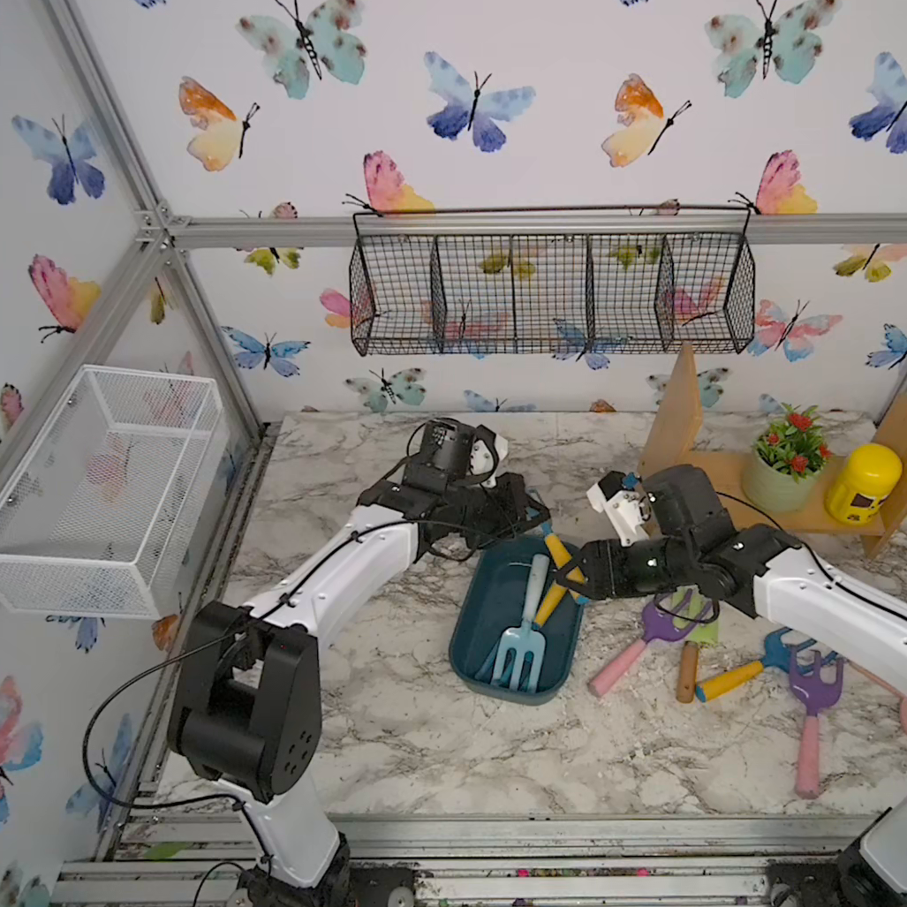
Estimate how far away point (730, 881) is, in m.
0.77
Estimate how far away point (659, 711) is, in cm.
90.1
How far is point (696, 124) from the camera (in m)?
0.88
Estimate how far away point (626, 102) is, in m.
0.85
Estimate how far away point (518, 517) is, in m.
0.77
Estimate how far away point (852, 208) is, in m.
0.96
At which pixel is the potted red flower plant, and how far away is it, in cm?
(796, 429), 90.1 cm
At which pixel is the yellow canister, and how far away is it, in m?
(870, 472), 0.921 m
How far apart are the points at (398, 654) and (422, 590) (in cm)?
10.8
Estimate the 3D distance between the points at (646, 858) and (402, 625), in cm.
44.8
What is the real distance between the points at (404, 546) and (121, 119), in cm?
69.2
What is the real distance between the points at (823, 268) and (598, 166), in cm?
39.5
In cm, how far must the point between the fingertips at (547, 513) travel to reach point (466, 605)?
17.7
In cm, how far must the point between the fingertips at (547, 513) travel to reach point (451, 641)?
21.5
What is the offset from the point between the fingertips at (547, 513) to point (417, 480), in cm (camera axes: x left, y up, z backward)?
14.0, 4.0, 16.7
